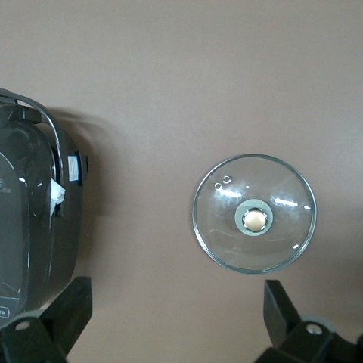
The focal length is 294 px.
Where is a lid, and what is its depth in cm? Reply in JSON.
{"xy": [255, 212], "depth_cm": 52.8}
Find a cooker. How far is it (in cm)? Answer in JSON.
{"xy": [6, 235], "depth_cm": 42.1}
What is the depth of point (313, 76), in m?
0.555
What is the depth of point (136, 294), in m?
0.624
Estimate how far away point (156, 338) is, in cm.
62.8
